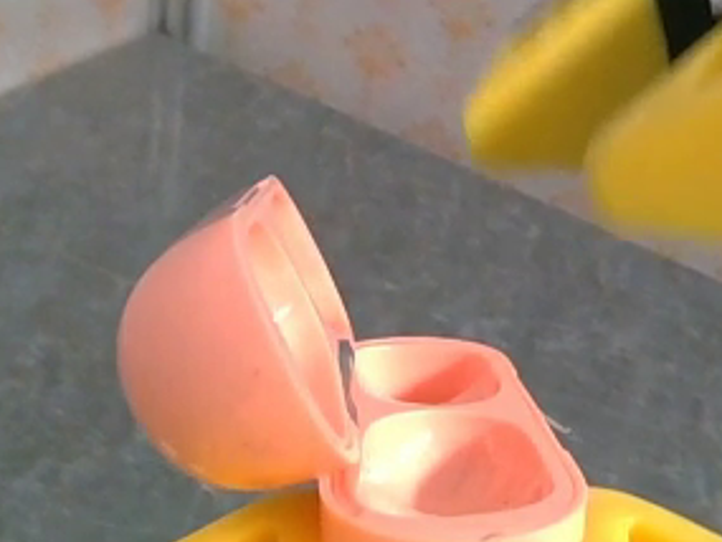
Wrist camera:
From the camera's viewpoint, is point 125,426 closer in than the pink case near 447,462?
No.
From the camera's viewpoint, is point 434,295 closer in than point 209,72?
Yes.
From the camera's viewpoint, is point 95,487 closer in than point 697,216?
No.
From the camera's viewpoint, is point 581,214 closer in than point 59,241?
No.
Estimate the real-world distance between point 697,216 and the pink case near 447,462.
Approximately 9.3 cm.
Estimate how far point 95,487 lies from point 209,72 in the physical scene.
Approximately 43.0 cm.
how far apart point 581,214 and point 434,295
Approximately 20.4 cm.
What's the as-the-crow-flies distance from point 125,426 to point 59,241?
Approximately 15.6 cm.
